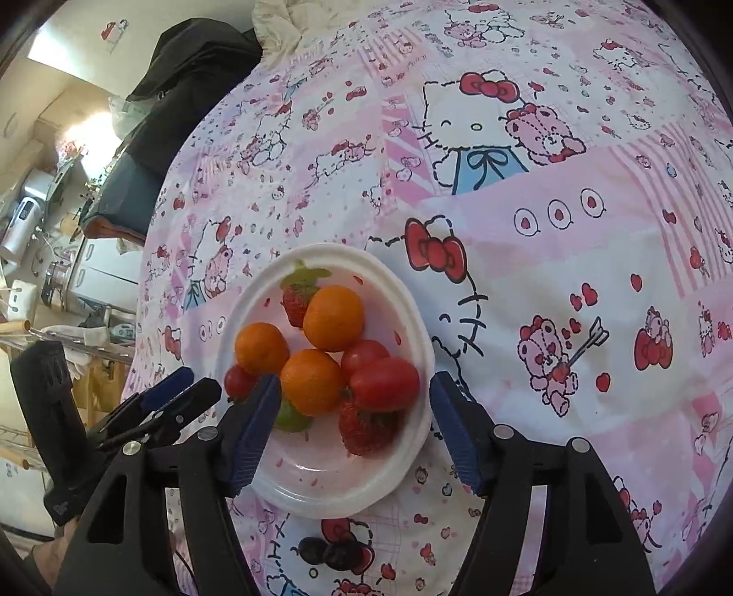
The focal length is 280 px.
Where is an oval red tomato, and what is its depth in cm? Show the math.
Position in the image: (388, 383)
Opposite edges: (352, 391), (419, 379)
Size in the image = sqrt((419 - 352)**2 + (391 - 379)**2) = 68 px
Real size ~ 3.4 cm
Depth = focal length * real size / size in the image = 280 * 3.4 / 68 = 14.0 cm
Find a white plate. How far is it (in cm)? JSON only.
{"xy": [306, 474], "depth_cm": 18.0}
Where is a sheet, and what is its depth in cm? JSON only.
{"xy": [535, 162], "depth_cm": 12.9}
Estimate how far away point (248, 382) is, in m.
0.21
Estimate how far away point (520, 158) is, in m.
0.14
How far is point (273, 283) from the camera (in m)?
0.23
